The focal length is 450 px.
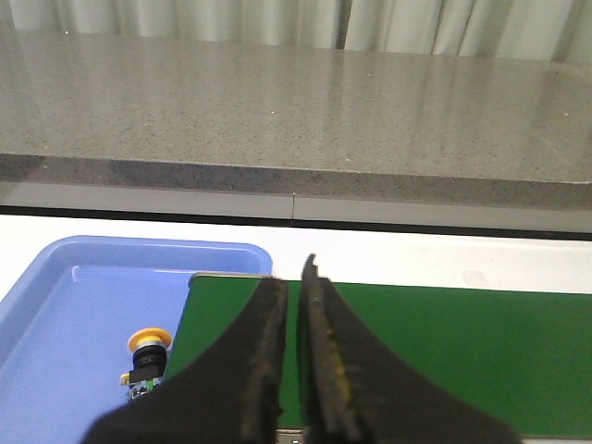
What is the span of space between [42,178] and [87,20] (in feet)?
2.199

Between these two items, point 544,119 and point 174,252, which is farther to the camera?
point 544,119

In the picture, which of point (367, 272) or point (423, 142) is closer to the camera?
point (367, 272)

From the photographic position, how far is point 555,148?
2.198 feet

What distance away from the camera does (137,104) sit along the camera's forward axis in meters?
0.741

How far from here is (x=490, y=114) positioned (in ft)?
2.560

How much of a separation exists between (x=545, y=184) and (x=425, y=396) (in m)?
0.601

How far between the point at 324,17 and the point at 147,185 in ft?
2.227

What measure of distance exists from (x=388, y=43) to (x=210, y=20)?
431mm

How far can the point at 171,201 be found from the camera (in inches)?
24.35

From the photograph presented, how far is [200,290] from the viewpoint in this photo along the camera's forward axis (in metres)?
0.425

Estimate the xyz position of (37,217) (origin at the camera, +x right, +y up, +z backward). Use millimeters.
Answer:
(-352, -22, -621)

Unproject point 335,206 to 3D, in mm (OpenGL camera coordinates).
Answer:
(52, -7, -617)

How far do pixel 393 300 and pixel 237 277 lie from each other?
0.493 ft

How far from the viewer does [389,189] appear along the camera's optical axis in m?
0.593

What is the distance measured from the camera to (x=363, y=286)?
0.440 metres

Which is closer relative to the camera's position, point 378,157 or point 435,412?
point 435,412

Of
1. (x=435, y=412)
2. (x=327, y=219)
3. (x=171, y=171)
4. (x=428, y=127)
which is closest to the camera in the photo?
(x=435, y=412)

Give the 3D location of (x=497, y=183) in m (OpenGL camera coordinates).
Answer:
(0.256, 0.023, -0.584)

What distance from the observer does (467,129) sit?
2.345 ft

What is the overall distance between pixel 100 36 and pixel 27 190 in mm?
628

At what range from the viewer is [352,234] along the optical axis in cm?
62.6

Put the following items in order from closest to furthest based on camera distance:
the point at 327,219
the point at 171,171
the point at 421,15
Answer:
the point at 171,171 → the point at 327,219 → the point at 421,15
